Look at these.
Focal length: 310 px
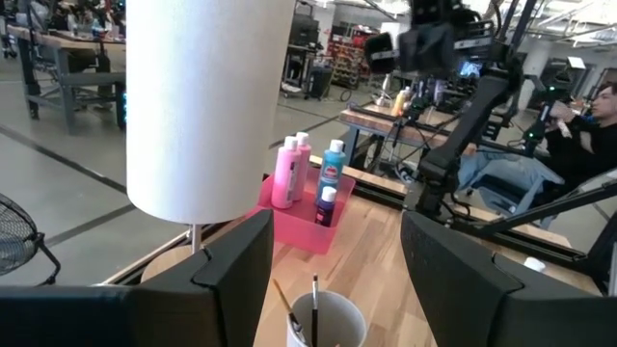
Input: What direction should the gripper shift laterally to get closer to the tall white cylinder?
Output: left
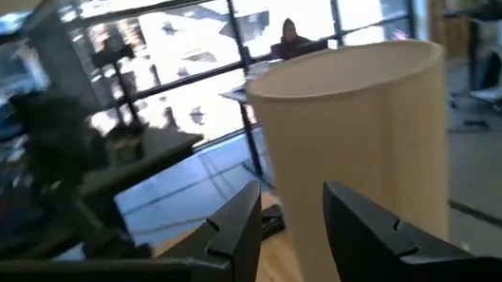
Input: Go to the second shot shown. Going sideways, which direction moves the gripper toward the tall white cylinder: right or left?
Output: right
